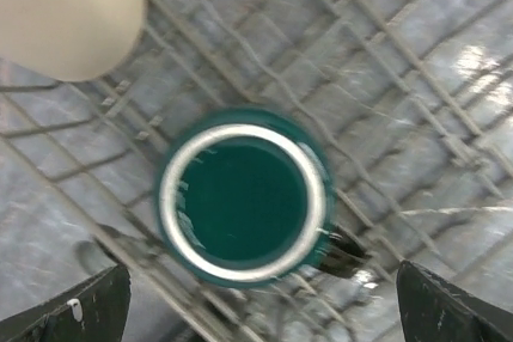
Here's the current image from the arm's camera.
To bring the dish rack seen at 440,59 to the horizontal middle of the image, push it to the left.
Left/right direction to push the dish rack seen at 440,59 to the glossy dark green mug: left.
Vertical direction of the glossy dark green mug from the dish rack seen at 440,59 in the frame: down
